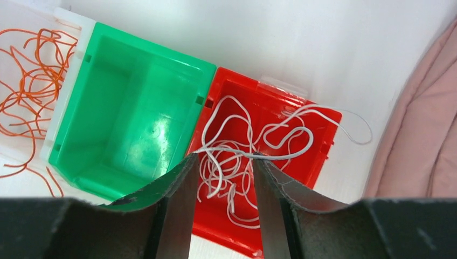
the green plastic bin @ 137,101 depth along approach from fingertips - 0.13 m
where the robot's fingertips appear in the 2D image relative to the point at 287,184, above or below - above
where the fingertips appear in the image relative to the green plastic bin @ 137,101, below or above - below
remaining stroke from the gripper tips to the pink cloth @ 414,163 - 0.06 m
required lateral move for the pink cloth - right
